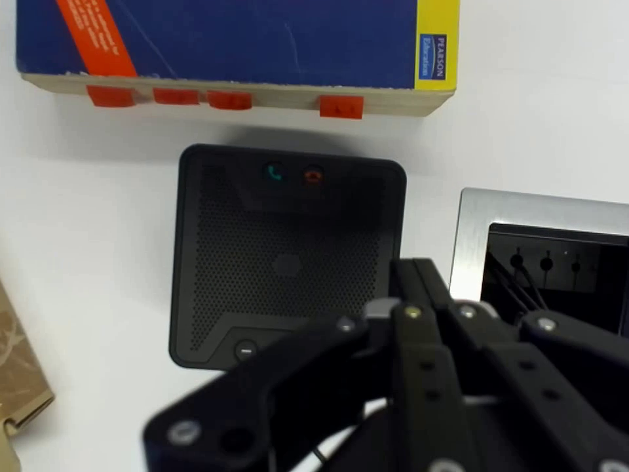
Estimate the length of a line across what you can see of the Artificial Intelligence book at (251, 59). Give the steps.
True span ~ 24.2 cm
Edges: (16, 59), (457, 59)
Span in pixels = 457 - 16 = 441 px
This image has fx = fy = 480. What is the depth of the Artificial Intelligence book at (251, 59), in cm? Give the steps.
Distance from the camera = focal length * true span / span in pixels = 480 * 24.2 / 441 = 26.3 cm
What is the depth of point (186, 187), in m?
0.25
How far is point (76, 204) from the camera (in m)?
0.32
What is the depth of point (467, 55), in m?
0.32
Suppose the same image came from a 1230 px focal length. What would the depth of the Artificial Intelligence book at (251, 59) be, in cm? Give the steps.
Distance from the camera = focal length * true span / span in pixels = 1230 * 24.2 / 441 = 67.5 cm
